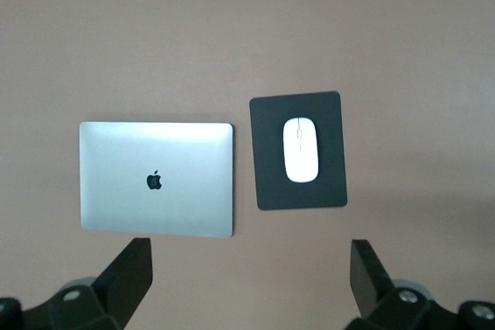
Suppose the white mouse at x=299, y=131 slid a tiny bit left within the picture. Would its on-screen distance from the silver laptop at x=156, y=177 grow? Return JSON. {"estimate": "no"}
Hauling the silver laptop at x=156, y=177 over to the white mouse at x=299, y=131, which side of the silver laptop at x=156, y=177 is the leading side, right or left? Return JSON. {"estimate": "right"}
